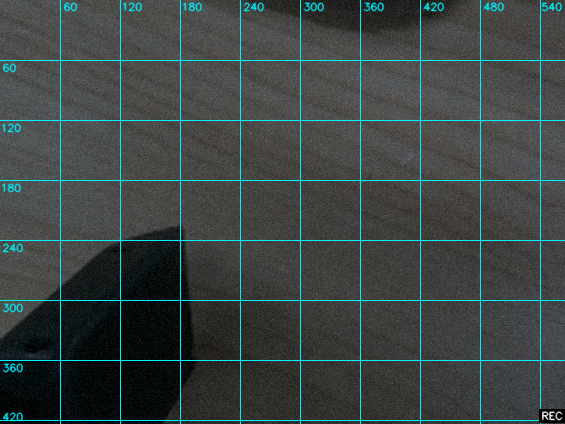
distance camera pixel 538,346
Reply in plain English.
Estimated at 9.7cm.

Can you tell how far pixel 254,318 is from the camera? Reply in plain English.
Looks like 10.6cm.

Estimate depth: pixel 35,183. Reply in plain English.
The depth is 12.6cm.

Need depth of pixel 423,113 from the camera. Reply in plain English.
Looks like 12.4cm.

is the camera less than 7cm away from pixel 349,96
No

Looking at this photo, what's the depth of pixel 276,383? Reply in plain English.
Estimated at 10.0cm.

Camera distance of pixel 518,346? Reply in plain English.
Around 9.7cm.

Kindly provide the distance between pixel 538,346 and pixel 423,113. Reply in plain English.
5.3cm

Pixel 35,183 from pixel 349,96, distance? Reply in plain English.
6.5cm or so.

